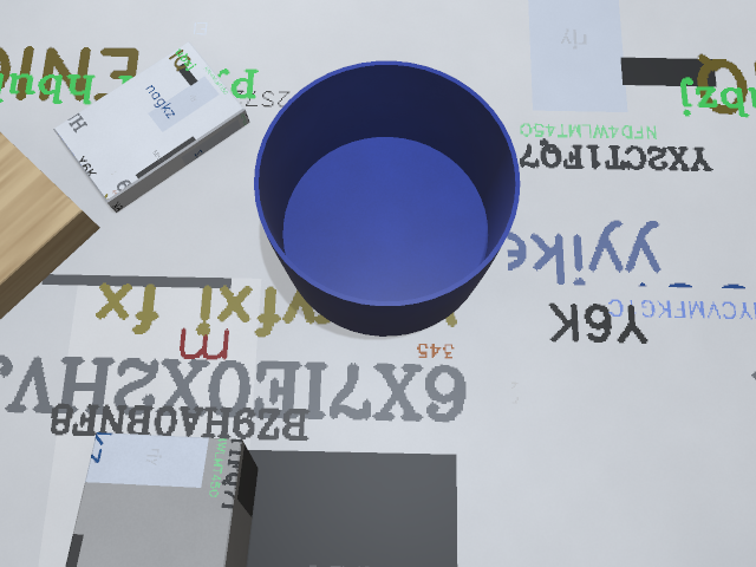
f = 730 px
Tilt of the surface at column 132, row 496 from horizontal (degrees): 12°
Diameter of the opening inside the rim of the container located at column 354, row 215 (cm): 9.2 centimetres
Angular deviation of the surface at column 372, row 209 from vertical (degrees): 90°
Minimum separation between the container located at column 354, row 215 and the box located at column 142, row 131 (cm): 3.6 centimetres
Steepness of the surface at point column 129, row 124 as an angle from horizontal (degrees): 0°
